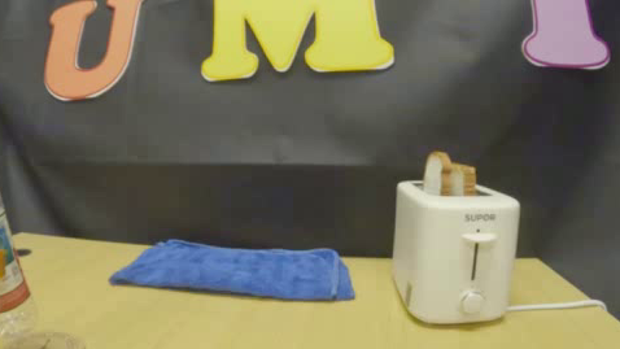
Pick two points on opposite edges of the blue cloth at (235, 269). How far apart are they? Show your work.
Actual span ≈ 35.9 cm
Edges: (129, 263), (350, 276)
Span in pixels = √((350 - 129)² + (276 - 263)²) = 221 px
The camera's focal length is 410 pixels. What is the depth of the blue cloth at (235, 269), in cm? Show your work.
Depth = focal length × actual span / span in pixels = 410 × 35.9 / 221 = 66.6 cm
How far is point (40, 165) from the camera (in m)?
0.909
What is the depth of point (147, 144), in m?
0.805
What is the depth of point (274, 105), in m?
0.711
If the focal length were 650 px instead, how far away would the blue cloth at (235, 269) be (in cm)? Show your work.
Depth = focal length × actual span / span in pixels = 650 × 35.9 / 221 = 105.6 cm
